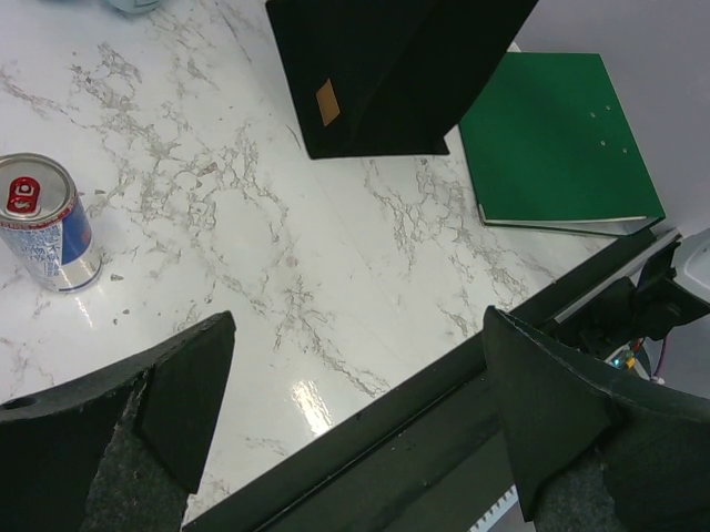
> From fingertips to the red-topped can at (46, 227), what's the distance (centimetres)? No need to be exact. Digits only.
24
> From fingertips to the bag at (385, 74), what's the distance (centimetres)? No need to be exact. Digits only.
33
